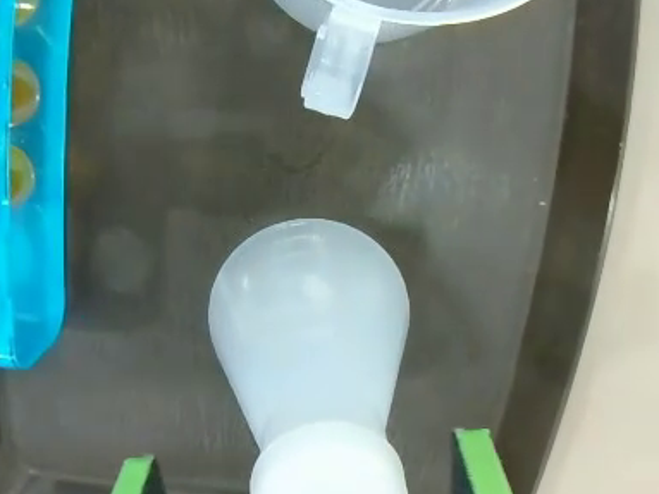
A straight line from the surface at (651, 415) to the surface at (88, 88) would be 326 mm long.
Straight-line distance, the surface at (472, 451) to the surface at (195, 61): 183 mm.
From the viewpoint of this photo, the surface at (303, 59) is 244 mm away.
